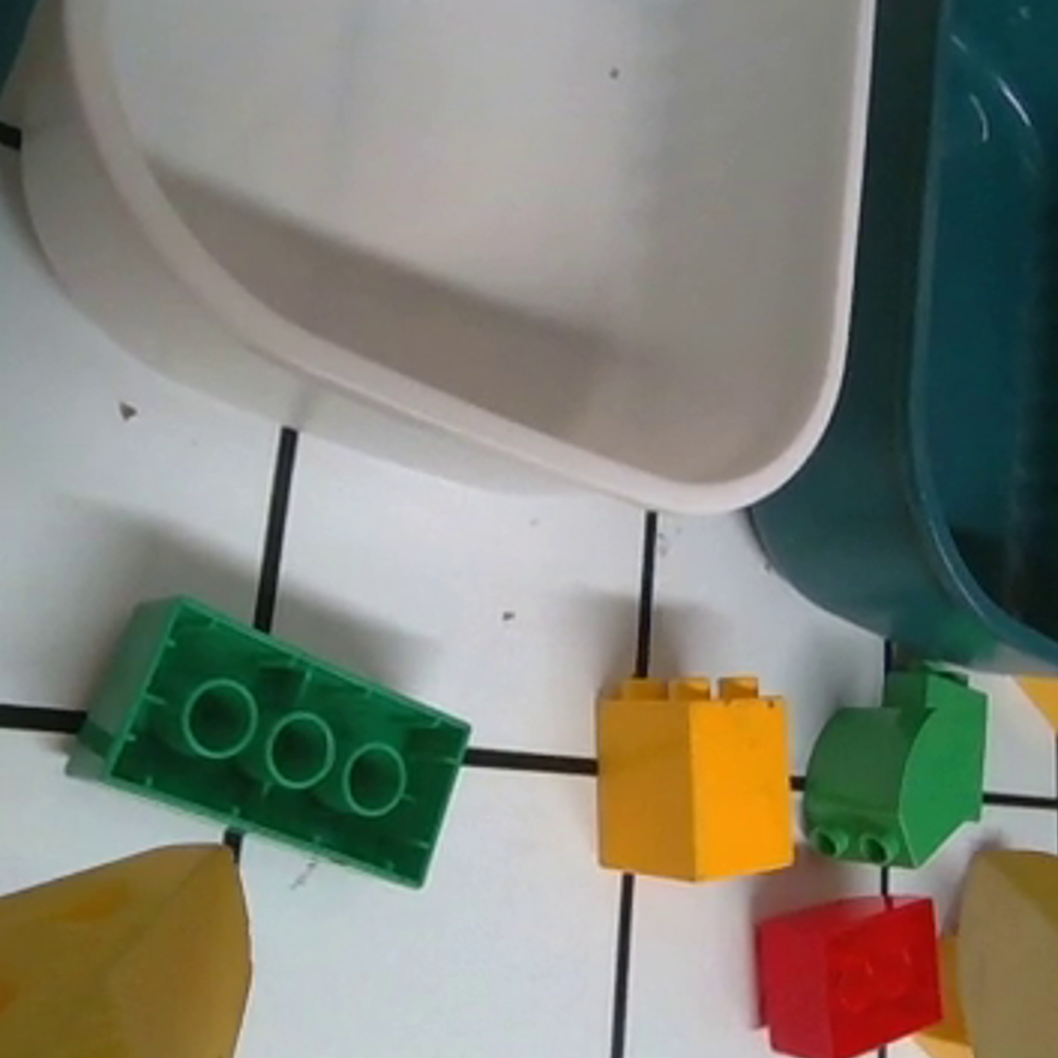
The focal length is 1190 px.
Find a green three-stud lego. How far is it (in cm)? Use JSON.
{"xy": [268, 741], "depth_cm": 20.3}
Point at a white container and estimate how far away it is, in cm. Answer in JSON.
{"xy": [502, 424], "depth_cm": 19.1}
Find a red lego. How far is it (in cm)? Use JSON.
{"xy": [849, 978], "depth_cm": 28.9}
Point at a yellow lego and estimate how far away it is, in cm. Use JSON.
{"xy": [690, 777], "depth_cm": 25.5}
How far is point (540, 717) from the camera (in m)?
0.268
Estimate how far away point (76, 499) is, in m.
0.209
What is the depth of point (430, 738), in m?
0.228
